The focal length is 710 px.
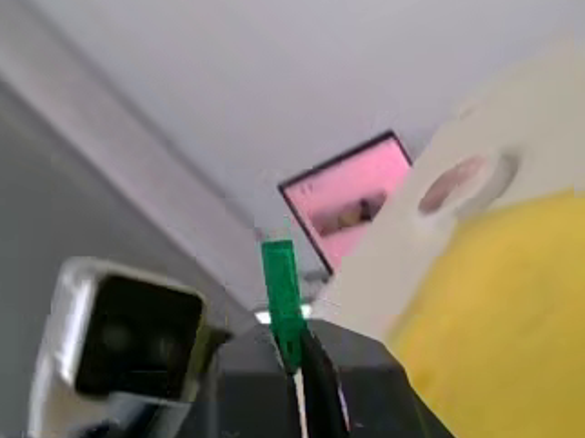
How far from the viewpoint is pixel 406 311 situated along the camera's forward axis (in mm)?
567

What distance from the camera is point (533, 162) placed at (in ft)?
2.205

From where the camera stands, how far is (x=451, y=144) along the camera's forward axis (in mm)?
836

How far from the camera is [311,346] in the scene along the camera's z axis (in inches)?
3.40

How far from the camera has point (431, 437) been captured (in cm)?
6.9

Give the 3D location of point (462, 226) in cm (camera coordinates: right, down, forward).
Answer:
(14.0, 0.7, 61.5)

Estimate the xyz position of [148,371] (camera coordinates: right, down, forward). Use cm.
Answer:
(-4.5, 4.7, 21.6)

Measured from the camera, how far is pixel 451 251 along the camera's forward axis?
23.08 inches

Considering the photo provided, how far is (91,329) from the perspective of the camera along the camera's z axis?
0.211 m

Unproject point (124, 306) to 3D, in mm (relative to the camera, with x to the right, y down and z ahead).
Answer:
(-53, 27, 219)

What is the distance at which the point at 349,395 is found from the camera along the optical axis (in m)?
0.072

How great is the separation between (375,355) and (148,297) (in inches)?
6.12

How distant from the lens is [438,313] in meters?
0.525
